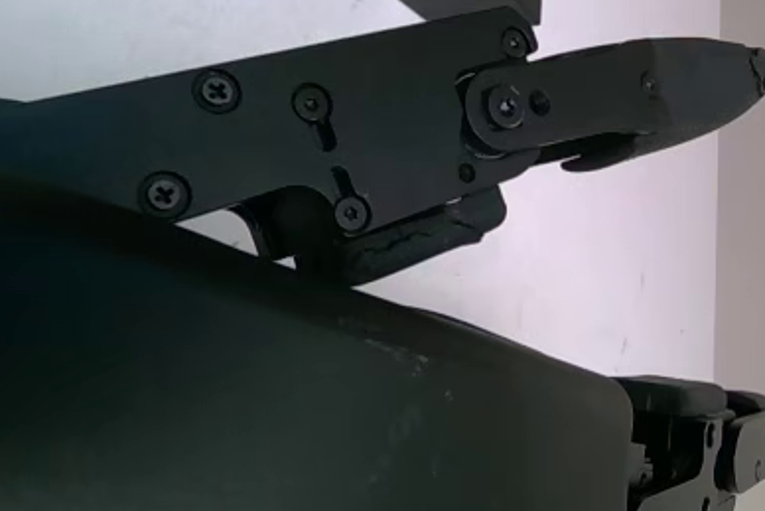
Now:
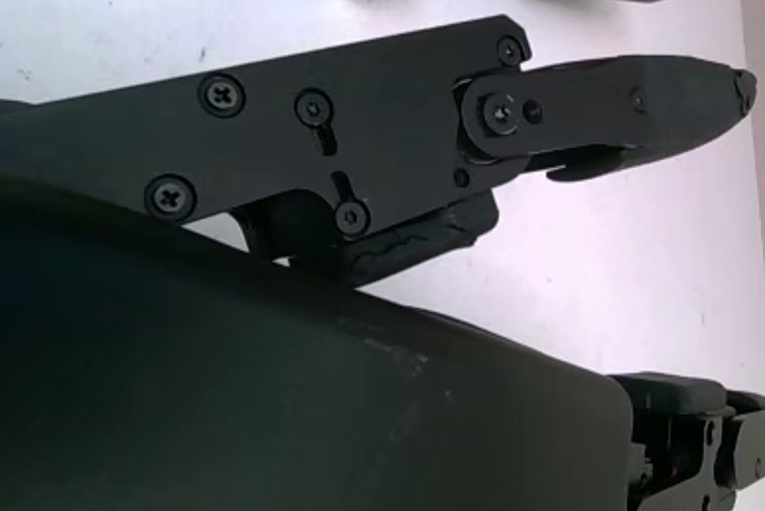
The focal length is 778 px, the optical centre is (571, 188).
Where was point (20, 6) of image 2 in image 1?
out of view
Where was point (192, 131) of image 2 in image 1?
on the gripper
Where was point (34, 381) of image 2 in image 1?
on the gripper
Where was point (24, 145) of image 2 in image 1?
on the gripper
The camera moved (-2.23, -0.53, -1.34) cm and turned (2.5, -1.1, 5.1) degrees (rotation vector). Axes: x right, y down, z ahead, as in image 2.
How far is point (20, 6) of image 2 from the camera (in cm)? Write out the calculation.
Match in image 1: out of view, so can't triangulate
Estimated depth ≈ 14.6 cm
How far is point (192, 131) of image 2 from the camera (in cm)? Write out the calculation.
Match in image 1: it moves with the camera, so can't triangulate
Estimated depth ≈ 7.2 cm
